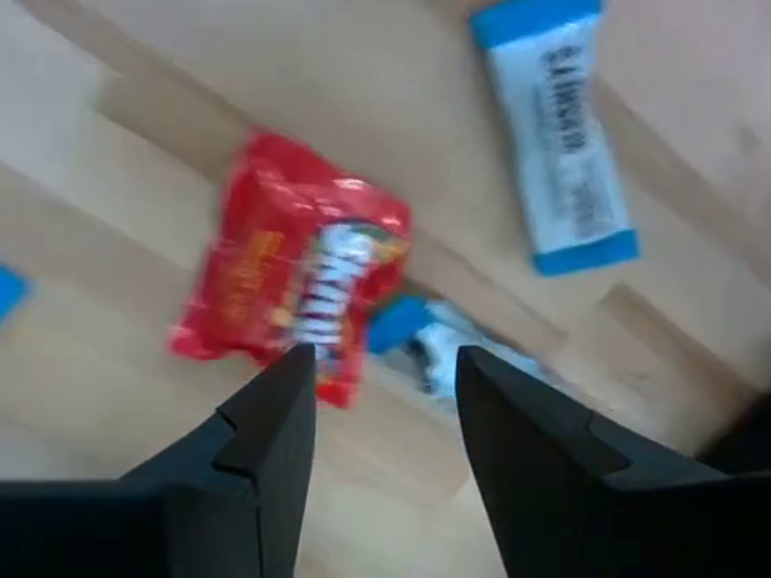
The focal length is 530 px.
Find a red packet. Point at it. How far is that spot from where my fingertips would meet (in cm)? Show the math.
Where the fingertips would meet: pixel (401, 374), depth ≈ 10.9 cm
Red packet: pixel (312, 243), depth ≈ 16.3 cm
Forward = object depth − fingertip depth = 16.3 − 10.9 = 5.4 cm
Right of the fingertips ≈ -2.3 cm
Down from the fingertips ≈ -3.2 cm
Straight-line distance = √(forward² + right² + down²) = √(5.4² + (-2.3)² + (-3.2)²) = 6.7 cm
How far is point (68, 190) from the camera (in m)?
0.164
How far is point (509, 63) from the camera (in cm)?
15.0
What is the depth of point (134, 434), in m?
0.201
